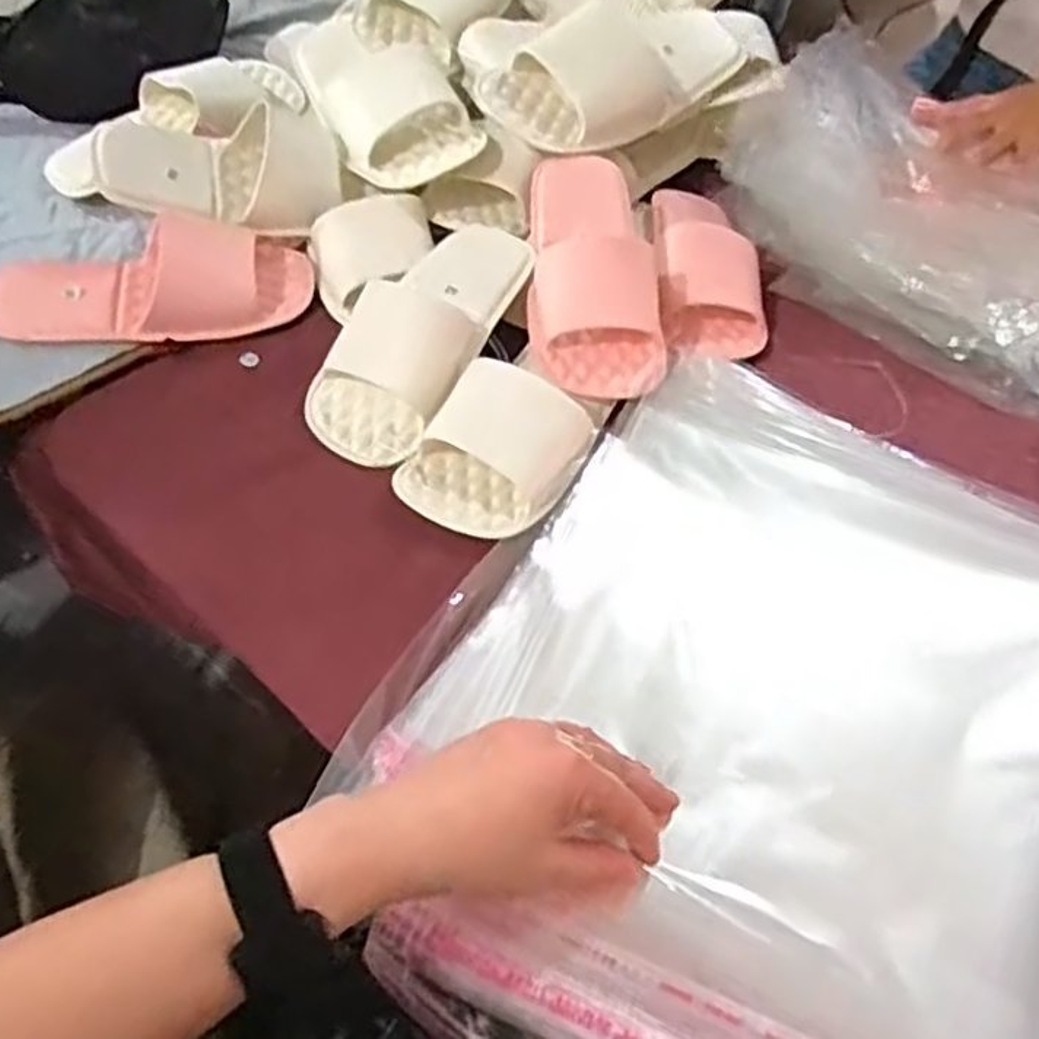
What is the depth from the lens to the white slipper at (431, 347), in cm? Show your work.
Edge pixels: (497, 228), (341, 458)
Actual size parallel to the image plane ≈ 20.4 cm
Size in pixels = √((497 - 341)² + (458 - 228)²) = 278 px
Focal length ≈ 930 px
Depth = focal length × actual size / size in pixels = 930 × 20.4 / 278 = 68.2 cm
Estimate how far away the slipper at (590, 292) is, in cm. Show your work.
Edge pixels: (574, 155), (607, 401)
Actual size parallel to the image plane ≈ 18.8 cm
Size in pixels = √((607 - 574)² + (401 - 155)²) = 248 px
Depth = focal length × actual size / size in pixels = 930 × 18.8 / 248 = 70.5 cm
